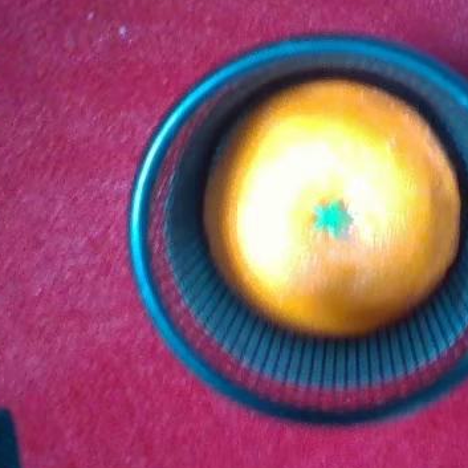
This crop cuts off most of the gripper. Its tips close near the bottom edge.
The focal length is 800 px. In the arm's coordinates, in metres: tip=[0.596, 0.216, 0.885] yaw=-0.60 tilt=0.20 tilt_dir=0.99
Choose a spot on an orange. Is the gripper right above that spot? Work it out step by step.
Orange: pixel (332, 199)
Spot straight below the gripper: (341, 303)
Gap right in the picture ≈ -0.002 m
Gap up in the picture ≈ 0.028 m
Picture right, in the arm's axes = (cos(yaw), sin(yaw)) = (cos(-0.60), sin(-0.60)) = (0.825, -0.565)
Picture up, in the arm's axes = (-sin(yaw), cos(yaw)) = (0.565, 0.825)
Move = gap right × picture right + gap up × picture up = -0.002 × (0.825, -0.565) + 0.028 × (0.565, 0.825) = (0.014, 0.024) m
Goal = tip + move = (0.596, 0.216) + (0.014, 0.024) = (0.610, 0.240) m
Distance to move = √(0.014² + 0.024²) = 0.028 m
Lined up (within 0.02 m)? 0.028 ≥ 0.02, so no
